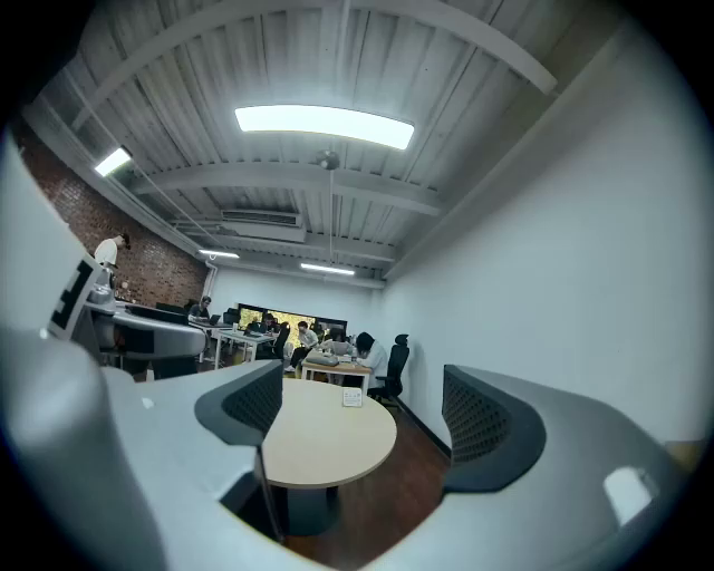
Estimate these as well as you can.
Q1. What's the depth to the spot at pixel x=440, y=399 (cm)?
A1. 150.3 centimeters

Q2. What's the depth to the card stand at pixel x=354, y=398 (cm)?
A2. 89.7 centimeters

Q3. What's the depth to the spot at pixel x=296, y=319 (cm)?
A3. 472.7 centimeters

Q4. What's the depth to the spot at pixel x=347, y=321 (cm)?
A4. 485.9 centimeters

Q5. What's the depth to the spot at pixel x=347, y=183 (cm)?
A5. 165.0 centimeters

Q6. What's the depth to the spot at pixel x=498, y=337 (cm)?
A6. 102.8 centimeters

